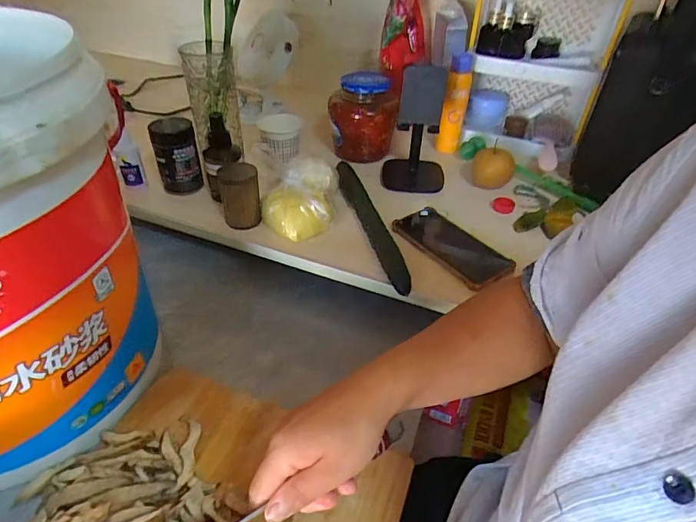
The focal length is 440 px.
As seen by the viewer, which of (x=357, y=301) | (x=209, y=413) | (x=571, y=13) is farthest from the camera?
(x=571, y=13)

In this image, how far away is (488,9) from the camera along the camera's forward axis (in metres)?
0.813

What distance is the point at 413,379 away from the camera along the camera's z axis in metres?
0.330

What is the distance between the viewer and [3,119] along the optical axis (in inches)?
10.34

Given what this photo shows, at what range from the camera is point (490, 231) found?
2.164 feet

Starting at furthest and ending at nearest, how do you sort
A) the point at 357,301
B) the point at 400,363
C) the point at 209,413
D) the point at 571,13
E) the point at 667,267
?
the point at 571,13 → the point at 357,301 → the point at 209,413 → the point at 400,363 → the point at 667,267

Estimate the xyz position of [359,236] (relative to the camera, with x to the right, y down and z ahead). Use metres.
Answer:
(0.017, -0.035, 0.625)

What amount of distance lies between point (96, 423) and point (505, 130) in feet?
2.716

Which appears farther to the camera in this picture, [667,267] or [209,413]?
[209,413]

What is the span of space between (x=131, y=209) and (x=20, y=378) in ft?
1.279

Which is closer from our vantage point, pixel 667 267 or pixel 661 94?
pixel 667 267

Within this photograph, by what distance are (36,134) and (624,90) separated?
729 millimetres

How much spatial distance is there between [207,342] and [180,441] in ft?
0.490

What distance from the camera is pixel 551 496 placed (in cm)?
21.2

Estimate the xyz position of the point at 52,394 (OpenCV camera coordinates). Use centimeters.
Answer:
(-25.4, 11.5, 37.8)

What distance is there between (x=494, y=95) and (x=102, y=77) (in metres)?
0.763

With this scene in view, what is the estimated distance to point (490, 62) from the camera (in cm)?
83.7

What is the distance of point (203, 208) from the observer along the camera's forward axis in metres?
0.669

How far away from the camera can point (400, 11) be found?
2.752 feet

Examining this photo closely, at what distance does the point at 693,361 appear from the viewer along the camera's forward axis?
18.8 cm

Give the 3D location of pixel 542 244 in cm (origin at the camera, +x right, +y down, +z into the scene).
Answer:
(28.2, -2.4, 63.8)

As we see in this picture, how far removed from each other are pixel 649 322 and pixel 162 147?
0.647 meters

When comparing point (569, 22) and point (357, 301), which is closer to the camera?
point (357, 301)
